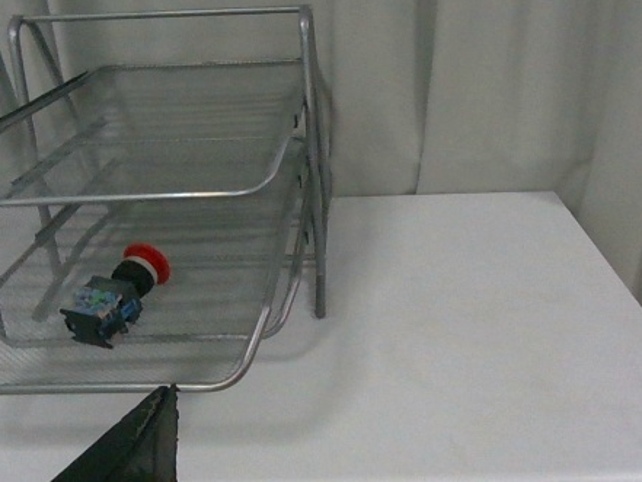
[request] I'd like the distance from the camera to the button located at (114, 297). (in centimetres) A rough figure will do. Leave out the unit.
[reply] 39
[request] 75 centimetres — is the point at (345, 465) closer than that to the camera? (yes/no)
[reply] Yes
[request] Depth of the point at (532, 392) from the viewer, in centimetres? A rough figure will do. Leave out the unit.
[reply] 46
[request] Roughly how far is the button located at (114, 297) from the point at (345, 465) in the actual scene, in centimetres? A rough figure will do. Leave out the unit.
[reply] 20
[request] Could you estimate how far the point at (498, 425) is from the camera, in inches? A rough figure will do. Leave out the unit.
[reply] 17
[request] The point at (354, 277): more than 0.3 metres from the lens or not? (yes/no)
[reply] Yes
